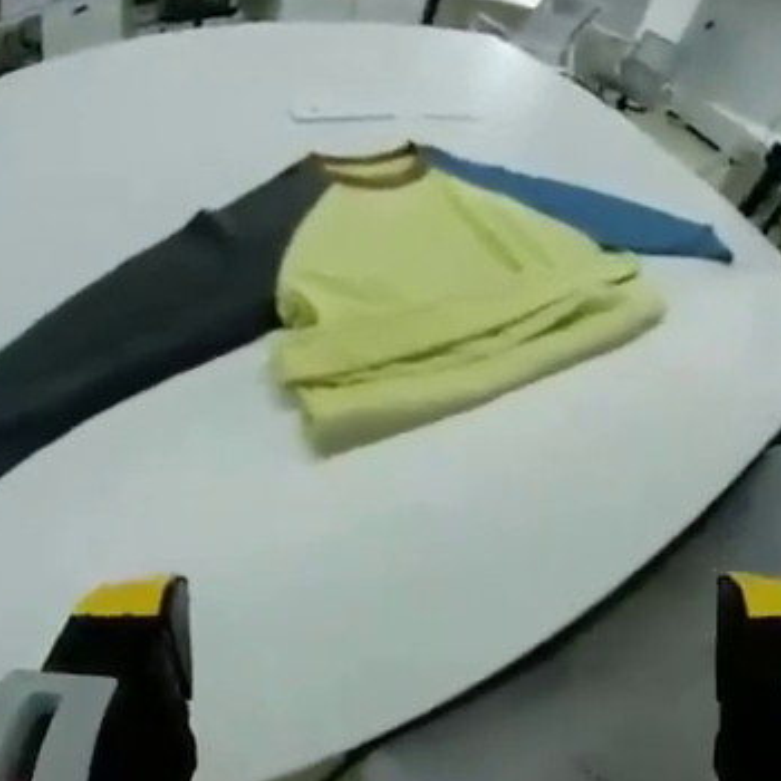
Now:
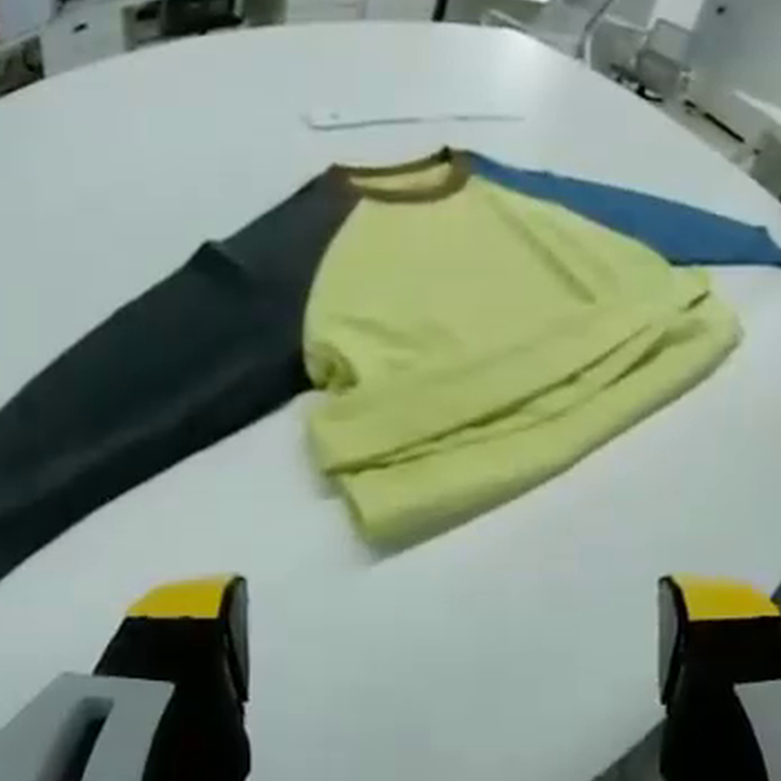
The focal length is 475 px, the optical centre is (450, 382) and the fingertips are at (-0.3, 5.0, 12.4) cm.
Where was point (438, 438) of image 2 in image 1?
[379, 367]
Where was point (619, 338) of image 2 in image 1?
[541, 302]
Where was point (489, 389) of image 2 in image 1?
[423, 333]
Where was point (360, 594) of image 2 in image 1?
[307, 491]
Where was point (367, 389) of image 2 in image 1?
[323, 327]
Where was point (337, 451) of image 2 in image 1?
[294, 370]
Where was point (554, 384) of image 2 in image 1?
[480, 334]
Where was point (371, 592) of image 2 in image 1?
[317, 489]
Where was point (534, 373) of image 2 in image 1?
[462, 324]
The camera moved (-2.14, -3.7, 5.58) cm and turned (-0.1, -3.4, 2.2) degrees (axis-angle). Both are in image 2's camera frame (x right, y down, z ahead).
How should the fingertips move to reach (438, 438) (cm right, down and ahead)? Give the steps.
In image 1: (379, 367)
Lens distortion: small
Corrected for the turn = (379, 367) rotated by (0.1, 3.4, -2.2) degrees = (407, 368)
Shift in y = 368 - 438 = -70 px
Pixels from centre = 368 - 382 = -14 px
Depth = (focal length * move down - pixels from centre * move ahead) / shift = (475 * (-3.7) - (-14) * 5.58) / (-70) = (-1757.5 - (-78.12)) / (-70) = -1679.38 / (-70) = 24.0 cm
Right of the camera = (x - centre x) * depth / focal length = (438 - 450) * 24.0 / 475 = -0.6 cm
Down from the camera = (y - centre y) * depth / focal length = (438 - 382) * 24.0 / 475 = 2.8 cm
From the fingertips = (right, down, depth) - fingertips = (-0.6, 2.8, 24.0) - (-0.3, 5.0, 12.4) = (-0.3, -2.2, 11.6) cm
Between the fingers? no
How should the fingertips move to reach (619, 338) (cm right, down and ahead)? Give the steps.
In image 1: (541, 302)
Lens distortion: too large to triangulate
Depth: about 30.8 cm
Right of the camera: about 11.5 cm
Down from the camera: about -3.0 cm
From the fingertips = (right, down, depth) - fingertips = (11.5, -3.0, 30.8) - (-0.3, 5.0, 12.4) = (11.8, -8.0, 18.4) cm
Between the fingers? no
